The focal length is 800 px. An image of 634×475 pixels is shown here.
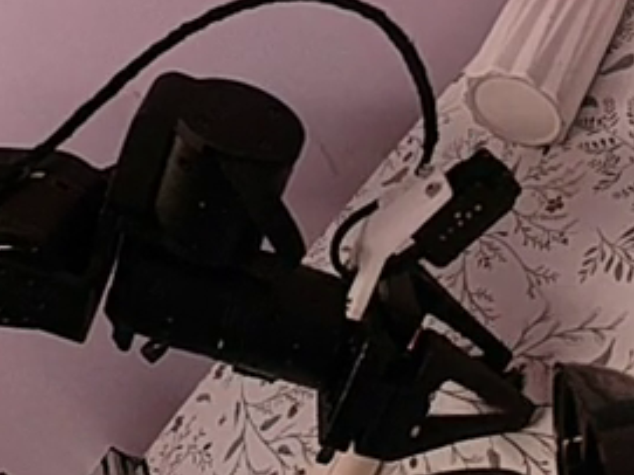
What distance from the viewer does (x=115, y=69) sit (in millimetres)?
718

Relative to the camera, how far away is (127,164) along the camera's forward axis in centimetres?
32.4

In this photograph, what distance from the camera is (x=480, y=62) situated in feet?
1.734

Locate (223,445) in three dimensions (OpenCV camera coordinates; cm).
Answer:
(-7.8, 16.5, 62.4)

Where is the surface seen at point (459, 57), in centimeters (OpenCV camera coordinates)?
(14.8, -19.1, 82.1)

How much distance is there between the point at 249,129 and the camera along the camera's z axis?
1.055ft

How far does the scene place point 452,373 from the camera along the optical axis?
35.6 centimetres

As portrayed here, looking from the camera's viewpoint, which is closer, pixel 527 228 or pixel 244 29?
pixel 527 228

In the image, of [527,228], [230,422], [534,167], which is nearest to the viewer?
[527,228]

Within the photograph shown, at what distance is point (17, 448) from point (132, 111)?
358 mm

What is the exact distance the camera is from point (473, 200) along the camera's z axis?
341 millimetres

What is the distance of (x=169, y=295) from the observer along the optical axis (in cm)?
35.5

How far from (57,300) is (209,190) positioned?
0.292ft

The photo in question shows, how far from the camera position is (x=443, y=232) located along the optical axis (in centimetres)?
34.9

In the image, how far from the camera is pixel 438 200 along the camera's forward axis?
0.344 meters

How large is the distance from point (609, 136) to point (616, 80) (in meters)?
0.063

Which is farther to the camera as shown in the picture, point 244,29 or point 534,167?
point 244,29

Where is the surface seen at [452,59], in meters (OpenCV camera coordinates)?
(0.140, -0.188, 0.820)

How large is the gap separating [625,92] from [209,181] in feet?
1.105

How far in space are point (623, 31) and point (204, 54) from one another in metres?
0.381

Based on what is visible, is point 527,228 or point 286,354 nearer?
point 286,354

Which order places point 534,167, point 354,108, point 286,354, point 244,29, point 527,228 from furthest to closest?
point 354,108, point 244,29, point 534,167, point 527,228, point 286,354

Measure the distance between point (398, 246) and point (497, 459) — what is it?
5.11 inches
